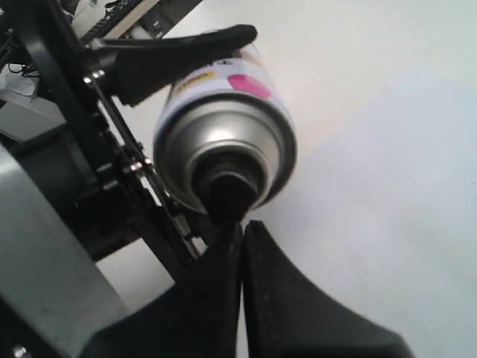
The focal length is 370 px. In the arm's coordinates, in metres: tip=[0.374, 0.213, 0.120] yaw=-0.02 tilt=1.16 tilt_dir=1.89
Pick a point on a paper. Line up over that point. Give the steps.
Paper: pixel (373, 216)
Going straight down, the gripper lands at: (383, 351)
Gap right in the picture ≈ 0.013 m (measured parallel to the ground, though from here the point appears left of the landing spot)
Gap up in the picture ≈ 0.083 m
Picture right, in the arm's axes = (cos(yaw), sin(yaw)) = (cos(-0.02), sin(-0.02)) = (1.000, -0.020)
Picture up, in the arm's axes = (-sin(yaw), cos(yaw)) = (0.020, 1.000)
Move = gap right × picture right + gap up × picture up = 0.013 × (1.000, -0.020) + 0.083 × (0.020, 1.000) = (0.015, 0.083) m
New position = tip + move = (0.374, 0.213) + (0.015, 0.083) = (0.389, 0.296) m
Length of the move = √(0.015² + 0.083²) = 0.084 m
Lined up already (within 0.02 m)? 0.084 ≥ 0.02, so no
